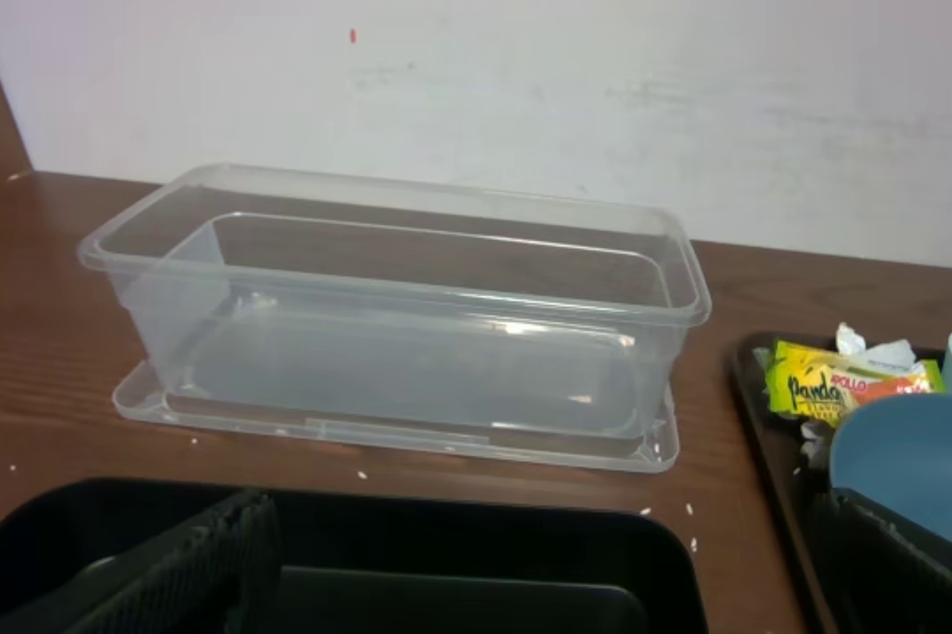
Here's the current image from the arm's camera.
Measured from the fingertips in the gripper frame, the black tray at (401,564) lies 6.3 cm left, 13.9 cm down and 11.0 cm forward.
